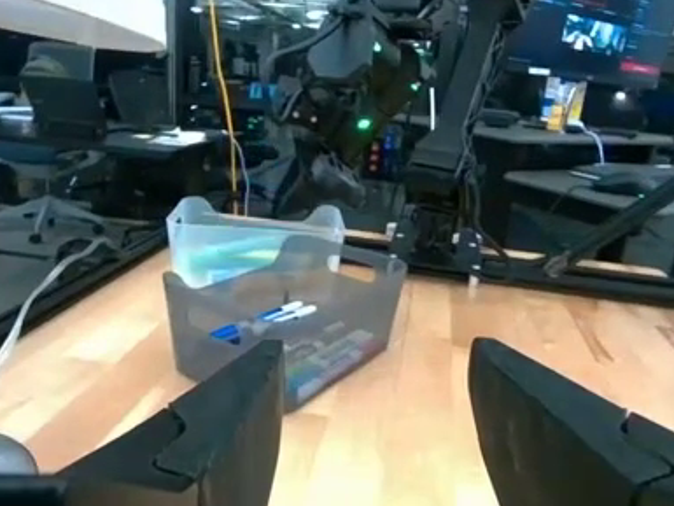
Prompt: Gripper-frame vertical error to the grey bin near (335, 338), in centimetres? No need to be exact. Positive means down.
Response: 15

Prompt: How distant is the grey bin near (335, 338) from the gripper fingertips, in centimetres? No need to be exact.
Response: 35

